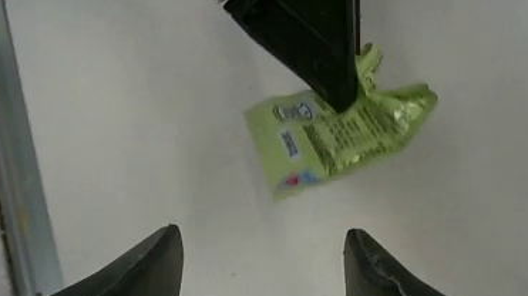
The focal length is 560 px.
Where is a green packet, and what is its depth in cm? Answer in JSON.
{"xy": [309, 144], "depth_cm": 31.4}
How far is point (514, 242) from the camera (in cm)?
41.8
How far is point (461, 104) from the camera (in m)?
0.44
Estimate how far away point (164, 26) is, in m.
0.48
